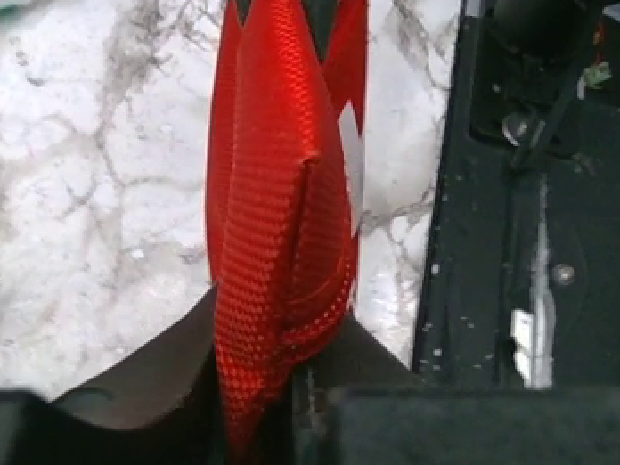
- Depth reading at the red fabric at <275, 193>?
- ~3.2 inches
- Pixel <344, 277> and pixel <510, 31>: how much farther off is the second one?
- ~14.4 inches
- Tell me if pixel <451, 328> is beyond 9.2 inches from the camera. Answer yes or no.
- yes
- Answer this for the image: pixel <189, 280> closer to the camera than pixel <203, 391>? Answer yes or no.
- no
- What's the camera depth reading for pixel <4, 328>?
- ~13.4 inches
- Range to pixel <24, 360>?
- ~13.2 inches
